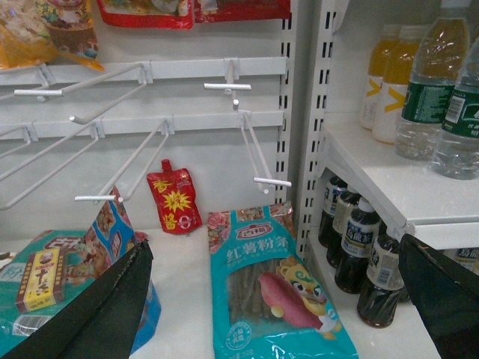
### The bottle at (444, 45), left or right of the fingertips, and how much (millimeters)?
It's 254mm right.

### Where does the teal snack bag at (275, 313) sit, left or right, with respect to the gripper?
That's right.

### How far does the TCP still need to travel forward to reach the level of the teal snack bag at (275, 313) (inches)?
Looks like 8.6in.

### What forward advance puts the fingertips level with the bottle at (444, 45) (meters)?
Around 0.351m forward.

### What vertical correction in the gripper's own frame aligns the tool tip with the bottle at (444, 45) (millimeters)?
It's 32mm up.

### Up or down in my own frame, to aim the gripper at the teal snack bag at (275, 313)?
Move down.

